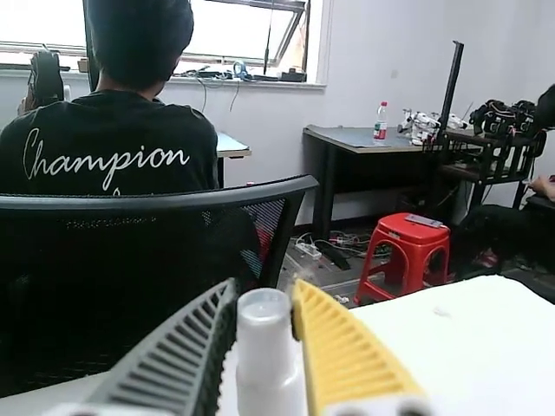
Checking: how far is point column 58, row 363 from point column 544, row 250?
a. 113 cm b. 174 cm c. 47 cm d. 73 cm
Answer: b
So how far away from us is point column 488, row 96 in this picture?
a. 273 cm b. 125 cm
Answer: a
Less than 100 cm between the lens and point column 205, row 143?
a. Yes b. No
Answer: a
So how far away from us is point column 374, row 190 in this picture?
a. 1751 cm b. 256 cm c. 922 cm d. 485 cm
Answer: b
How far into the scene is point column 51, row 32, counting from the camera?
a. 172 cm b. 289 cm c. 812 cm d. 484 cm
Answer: a
